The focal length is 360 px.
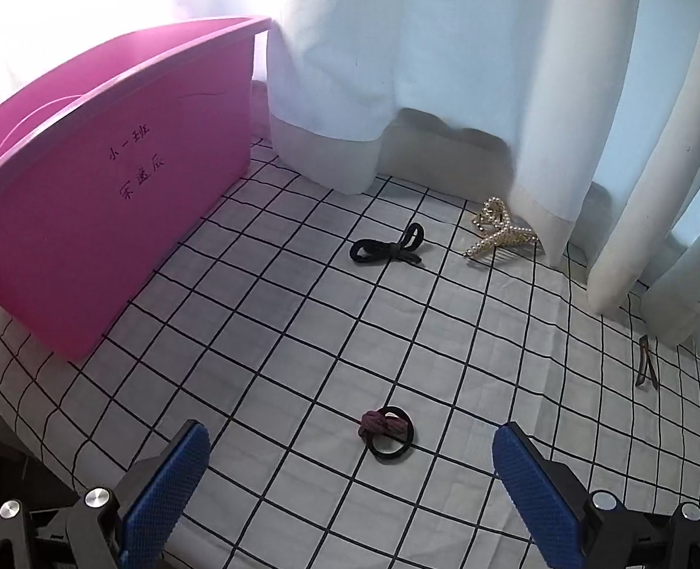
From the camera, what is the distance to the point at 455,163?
1.258 ft

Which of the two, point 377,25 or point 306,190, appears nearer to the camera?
point 377,25

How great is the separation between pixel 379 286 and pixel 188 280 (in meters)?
0.171

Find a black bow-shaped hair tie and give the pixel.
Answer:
(390,247)

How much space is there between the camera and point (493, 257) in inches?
13.79

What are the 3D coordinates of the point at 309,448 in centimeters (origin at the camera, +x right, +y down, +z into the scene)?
(-2.7, 10.9, 22.1)

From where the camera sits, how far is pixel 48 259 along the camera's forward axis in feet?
0.559

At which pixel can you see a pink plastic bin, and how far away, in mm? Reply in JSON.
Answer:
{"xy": [83, 214], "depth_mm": 188}

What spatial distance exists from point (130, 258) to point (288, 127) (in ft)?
0.712

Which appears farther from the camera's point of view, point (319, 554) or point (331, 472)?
point (331, 472)

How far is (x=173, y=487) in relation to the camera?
0.075 m

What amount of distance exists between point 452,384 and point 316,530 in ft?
0.479

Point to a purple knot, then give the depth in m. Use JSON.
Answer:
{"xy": [388, 433], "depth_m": 0.228}

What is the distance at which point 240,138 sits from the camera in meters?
0.350

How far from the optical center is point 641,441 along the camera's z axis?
0.230 meters

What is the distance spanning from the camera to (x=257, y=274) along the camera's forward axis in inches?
12.16

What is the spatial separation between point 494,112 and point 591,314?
0.236 meters

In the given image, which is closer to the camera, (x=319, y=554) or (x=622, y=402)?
(x=319, y=554)

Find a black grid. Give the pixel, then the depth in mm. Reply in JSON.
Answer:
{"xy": [293, 342], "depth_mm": 270}

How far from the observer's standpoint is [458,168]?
385 millimetres

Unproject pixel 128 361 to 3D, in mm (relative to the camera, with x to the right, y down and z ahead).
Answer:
(-180, 57, 245)
